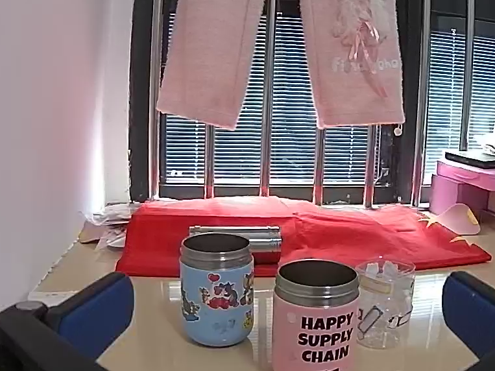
Input: To hold on to the red cloth @ column 350, row 237 for as long as possible while panning, which way should the camera go, right or left?
Output: right
Input: If a vertical line swept across the image from left to right, which would it hit last: the pink cup @ column 314, row 292 or the blue cartoon cup @ column 217, row 263?
Output: the pink cup
Input: Going to the pink cup @ column 314, row 292 after the blue cartoon cup @ column 217, row 263, would the gripper head right or left?
Output: right
